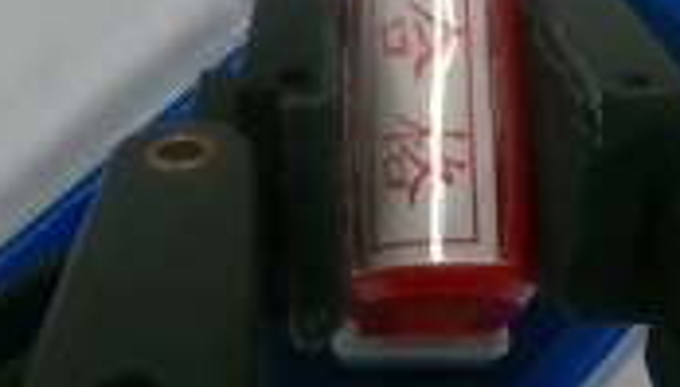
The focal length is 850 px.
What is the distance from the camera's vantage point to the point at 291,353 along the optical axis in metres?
0.140

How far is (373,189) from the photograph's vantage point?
0.099m

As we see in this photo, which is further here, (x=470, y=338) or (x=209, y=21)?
(x=209, y=21)

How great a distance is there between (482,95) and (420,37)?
0.034ft

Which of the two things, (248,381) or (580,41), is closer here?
(248,381)

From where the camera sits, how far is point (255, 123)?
0.279 ft

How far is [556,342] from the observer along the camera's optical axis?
5.43 inches

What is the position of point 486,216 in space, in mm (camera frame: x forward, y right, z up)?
(96, 17, -2)

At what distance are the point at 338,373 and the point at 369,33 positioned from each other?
6.0 cm

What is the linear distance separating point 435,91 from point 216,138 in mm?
29

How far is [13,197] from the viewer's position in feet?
0.537

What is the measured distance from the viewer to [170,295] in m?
0.063

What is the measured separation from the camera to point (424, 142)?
0.098m

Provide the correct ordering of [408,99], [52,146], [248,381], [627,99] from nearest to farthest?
[248,381], [627,99], [408,99], [52,146]

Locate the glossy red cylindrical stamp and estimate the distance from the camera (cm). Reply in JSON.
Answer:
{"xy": [431, 127], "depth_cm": 9.8}

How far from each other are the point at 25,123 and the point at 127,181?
0.339 feet

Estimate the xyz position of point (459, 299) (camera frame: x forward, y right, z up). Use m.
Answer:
(0.098, 0.014, -0.012)

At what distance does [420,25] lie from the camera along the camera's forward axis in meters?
0.101
